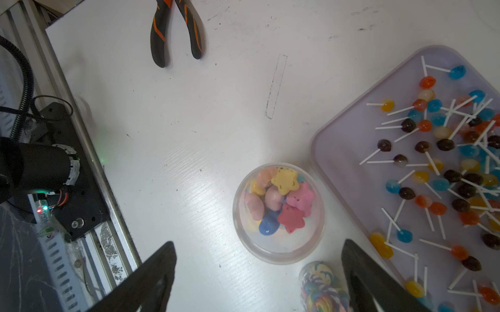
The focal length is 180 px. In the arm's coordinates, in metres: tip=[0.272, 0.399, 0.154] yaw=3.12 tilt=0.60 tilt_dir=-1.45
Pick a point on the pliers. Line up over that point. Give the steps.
Pliers: pixel (160, 40)
Going straight down, the gripper lands at: (265, 208)
Offset right in the image ~ -0.160 m
Offset up in the image ~ 0.231 m
Image right, in the arm's axes = (cos(yaw), sin(yaw)) = (cos(3.12), sin(3.12)) = (-1.000, 0.022)
Image up, in the arm's axes = (-sin(yaw), cos(yaw)) = (-0.022, -1.000)
Move = offset right * image right + offset up * image up = -0.160 * (-1.000, 0.022) + 0.231 * (-0.022, -1.000) = (0.155, -0.235) m
Target = tip + move = (0.272, 0.399) + (0.155, -0.235) = (0.427, 0.164) m
Distance to move = sqrt(0.155**2 + (-0.235)**2) = 0.282 m
Lined up before the move (within 0.02 m)? 0.282 >= 0.02, so no
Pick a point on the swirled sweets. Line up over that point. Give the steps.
Swirled sweets: pixel (319, 286)
Going straight down, the gripper lands at: (265, 208)
Offset right in the image ~ 0.060 m
Offset up in the image ~ -0.071 m
Image right, in the arm's axes = (cos(yaw), sin(yaw)) = (cos(3.12), sin(3.12)) = (-1.000, 0.022)
Image up, in the arm's axes = (-sin(yaw), cos(yaw)) = (-0.022, -1.000)
Move = offset right * image right + offset up * image up = 0.060 * (-1.000, 0.022) + (-0.071) * (-0.022, -1.000) = (-0.058, 0.072) m
Target = tip + move = (0.272, 0.399) + (-0.058, 0.072) = (0.214, 0.471) m
Distance to move = sqrt((-0.058)**2 + 0.072**2) = 0.092 m
Lined up before the move (within 0.02 m)? 0.092 >= 0.02, so no
